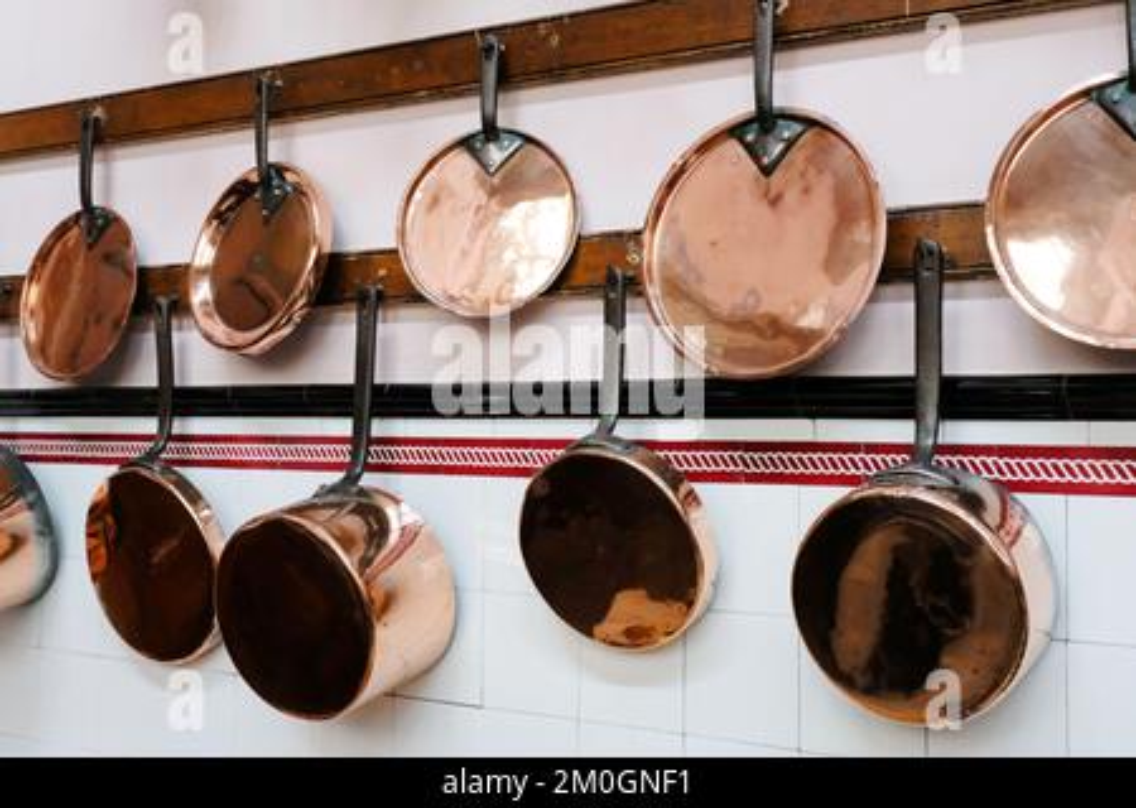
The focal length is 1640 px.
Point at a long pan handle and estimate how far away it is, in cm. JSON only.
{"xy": [927, 349], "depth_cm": 161.3}
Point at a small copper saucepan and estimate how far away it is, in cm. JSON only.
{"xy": [925, 571], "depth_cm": 160.4}
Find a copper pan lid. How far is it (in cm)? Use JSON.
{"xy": [488, 215], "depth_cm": 189.0}
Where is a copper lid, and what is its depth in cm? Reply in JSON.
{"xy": [763, 251], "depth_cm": 173.1}
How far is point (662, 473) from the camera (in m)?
1.75
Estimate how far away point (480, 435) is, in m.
1.90
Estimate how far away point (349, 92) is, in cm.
198.4
